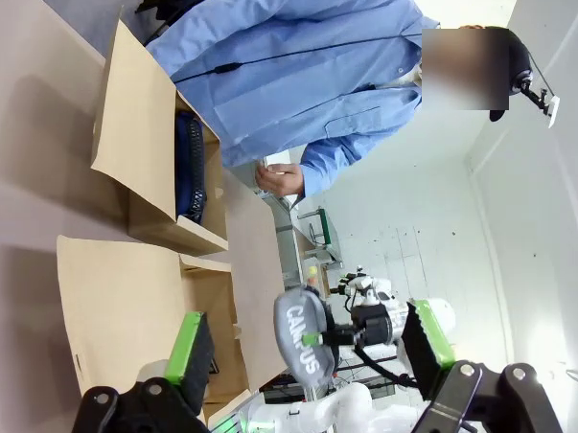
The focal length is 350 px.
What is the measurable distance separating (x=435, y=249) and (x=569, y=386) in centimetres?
197.3

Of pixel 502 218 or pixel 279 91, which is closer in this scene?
pixel 279 91

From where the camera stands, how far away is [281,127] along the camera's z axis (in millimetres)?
854

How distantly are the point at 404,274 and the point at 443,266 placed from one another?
0.435m

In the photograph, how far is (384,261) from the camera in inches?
135.43

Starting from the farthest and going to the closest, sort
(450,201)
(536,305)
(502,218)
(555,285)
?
(450,201), (502,218), (536,305), (555,285)

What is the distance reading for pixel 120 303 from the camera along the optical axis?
31.4 centimetres

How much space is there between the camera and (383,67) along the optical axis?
737 mm

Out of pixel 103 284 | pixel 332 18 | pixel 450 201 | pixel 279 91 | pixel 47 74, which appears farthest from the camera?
pixel 450 201

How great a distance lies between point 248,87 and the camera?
0.770 metres

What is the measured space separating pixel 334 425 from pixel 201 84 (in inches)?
41.25

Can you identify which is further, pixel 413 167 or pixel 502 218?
pixel 413 167

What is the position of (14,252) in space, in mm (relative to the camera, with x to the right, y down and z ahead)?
(-280, 35, 275)

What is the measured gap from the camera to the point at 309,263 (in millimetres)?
2229

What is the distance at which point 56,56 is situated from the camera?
36.2cm

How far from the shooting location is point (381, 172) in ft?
12.413

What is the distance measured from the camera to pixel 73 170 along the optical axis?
386 millimetres

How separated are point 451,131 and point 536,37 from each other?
149.1 centimetres

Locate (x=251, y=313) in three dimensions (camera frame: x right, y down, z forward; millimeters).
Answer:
(-99, 255, 887)

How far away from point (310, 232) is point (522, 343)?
235.2 cm

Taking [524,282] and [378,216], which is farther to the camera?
[378,216]

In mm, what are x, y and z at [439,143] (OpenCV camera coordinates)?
(1597, -787, 3413)

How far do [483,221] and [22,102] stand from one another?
3969mm
